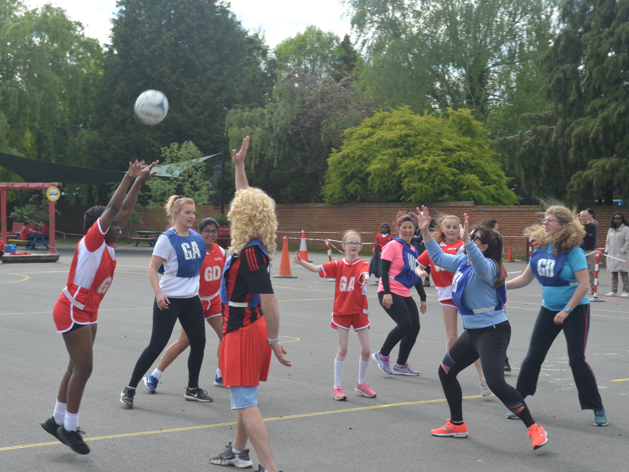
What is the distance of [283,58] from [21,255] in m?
49.1

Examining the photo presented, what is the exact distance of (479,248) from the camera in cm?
540

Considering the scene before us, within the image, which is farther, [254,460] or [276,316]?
[254,460]

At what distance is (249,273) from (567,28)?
25441 millimetres

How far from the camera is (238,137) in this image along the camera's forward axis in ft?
122

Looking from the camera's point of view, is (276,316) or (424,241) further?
(424,241)

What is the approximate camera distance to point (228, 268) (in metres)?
4.22

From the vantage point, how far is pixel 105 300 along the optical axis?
1390 centimetres

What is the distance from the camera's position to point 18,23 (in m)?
36.9

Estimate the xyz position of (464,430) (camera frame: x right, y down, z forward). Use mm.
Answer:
(1140, 1479, 5277)

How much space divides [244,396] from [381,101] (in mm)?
35034

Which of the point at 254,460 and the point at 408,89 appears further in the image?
the point at 408,89

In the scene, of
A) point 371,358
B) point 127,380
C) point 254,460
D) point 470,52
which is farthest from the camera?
point 470,52

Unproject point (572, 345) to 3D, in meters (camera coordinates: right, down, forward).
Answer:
(2.13, 0.90, 5.71)

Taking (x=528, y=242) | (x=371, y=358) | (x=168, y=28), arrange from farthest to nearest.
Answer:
(x=168, y=28) > (x=528, y=242) > (x=371, y=358)

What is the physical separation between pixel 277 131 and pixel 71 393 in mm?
32398

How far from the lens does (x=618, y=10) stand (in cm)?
2441

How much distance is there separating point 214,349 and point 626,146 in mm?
19932

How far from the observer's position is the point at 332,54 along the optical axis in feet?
226

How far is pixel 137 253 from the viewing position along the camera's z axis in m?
31.9

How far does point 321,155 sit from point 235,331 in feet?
110

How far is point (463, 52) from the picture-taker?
1447 inches

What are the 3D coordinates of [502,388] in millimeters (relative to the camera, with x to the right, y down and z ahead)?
(1360, 1099, 5000)
